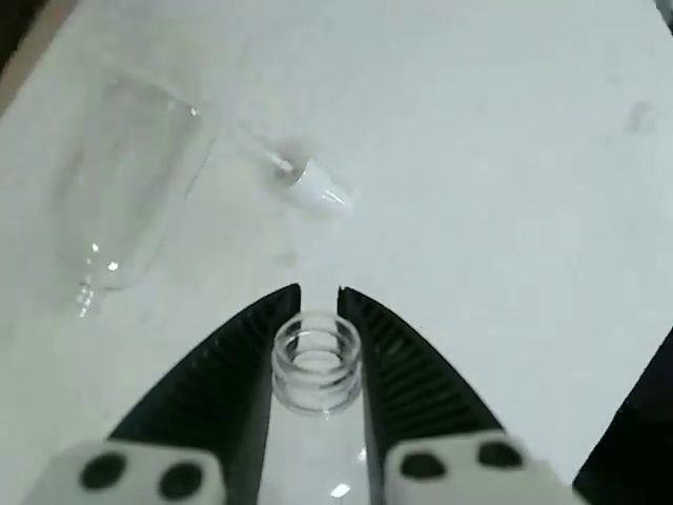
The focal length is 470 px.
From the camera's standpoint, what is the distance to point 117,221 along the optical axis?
0.803 feet

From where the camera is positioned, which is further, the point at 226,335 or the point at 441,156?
the point at 441,156

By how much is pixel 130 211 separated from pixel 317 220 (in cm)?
10.1

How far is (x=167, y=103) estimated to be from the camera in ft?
0.794

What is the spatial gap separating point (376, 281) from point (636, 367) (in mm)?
270

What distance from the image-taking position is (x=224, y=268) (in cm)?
26.9

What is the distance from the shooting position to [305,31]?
25.9 centimetres

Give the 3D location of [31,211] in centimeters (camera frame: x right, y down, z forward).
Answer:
(-15.3, -2.0, 23.1)

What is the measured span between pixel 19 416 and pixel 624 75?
440mm

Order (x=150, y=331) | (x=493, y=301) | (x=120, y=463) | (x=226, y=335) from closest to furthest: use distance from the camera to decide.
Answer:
(x=120, y=463) → (x=226, y=335) → (x=150, y=331) → (x=493, y=301)

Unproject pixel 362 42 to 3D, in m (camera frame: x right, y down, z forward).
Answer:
(0.009, -0.120, 0.272)

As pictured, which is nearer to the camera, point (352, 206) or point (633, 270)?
point (352, 206)

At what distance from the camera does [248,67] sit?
9.94 inches

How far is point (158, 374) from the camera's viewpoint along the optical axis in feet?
0.877

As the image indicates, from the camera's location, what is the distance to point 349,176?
286mm

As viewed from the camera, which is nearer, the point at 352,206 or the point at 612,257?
the point at 352,206

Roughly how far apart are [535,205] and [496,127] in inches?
2.59

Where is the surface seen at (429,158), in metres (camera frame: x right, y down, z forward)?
(0.053, -0.060, 0.303)

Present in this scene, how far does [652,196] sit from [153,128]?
0.372m

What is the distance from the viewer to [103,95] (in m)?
0.231

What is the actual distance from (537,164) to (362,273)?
0.149 m

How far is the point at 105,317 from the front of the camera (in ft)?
0.825

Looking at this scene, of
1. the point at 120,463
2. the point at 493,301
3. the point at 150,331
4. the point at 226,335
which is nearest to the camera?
the point at 120,463
